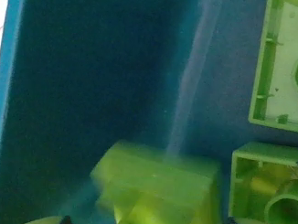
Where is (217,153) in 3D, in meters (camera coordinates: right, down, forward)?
(0.023, 0.014, 0.122)

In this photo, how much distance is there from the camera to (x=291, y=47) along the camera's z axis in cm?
9.9

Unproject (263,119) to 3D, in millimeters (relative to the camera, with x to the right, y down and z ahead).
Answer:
(32, 2, 101)

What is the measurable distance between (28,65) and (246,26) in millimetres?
69

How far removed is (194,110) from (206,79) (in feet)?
0.04

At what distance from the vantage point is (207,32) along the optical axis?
12.0cm

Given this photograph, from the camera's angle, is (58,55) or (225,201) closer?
(58,55)

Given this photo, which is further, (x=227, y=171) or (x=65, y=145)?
(x=227, y=171)

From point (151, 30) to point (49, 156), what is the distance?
4.9 centimetres

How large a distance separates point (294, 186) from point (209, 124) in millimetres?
38

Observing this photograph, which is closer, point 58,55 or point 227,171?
point 58,55

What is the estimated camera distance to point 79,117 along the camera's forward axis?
0.10m

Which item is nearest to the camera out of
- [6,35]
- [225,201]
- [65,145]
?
[6,35]

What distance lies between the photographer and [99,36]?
0.316ft

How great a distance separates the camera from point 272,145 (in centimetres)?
10.7

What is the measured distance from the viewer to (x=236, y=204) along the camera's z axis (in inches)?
3.90

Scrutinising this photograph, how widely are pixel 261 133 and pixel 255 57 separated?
0.080 feet

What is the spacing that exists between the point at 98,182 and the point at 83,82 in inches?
1.43

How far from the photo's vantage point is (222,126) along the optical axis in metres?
0.12

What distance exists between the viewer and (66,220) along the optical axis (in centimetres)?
9.1

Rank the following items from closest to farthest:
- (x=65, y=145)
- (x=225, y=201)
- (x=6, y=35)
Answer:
(x=6, y=35) → (x=65, y=145) → (x=225, y=201)

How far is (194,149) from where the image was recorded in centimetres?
12.6

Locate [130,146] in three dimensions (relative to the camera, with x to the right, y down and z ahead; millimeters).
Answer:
(-7, 12, 124)
